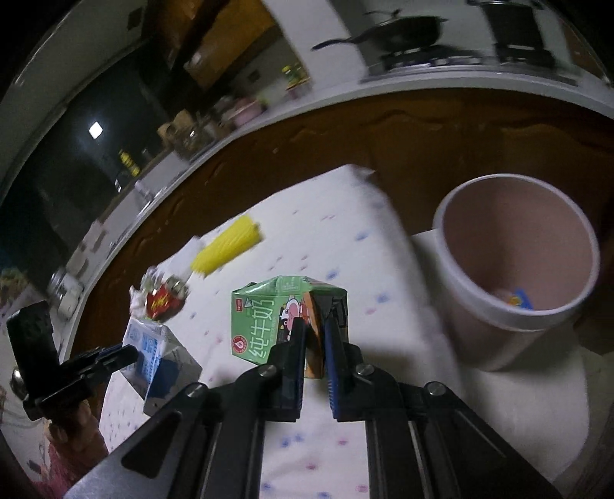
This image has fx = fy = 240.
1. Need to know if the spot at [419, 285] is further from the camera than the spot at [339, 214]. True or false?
false
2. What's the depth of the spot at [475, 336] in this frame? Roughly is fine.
20 centimeters
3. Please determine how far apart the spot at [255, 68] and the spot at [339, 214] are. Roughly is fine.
181 centimeters
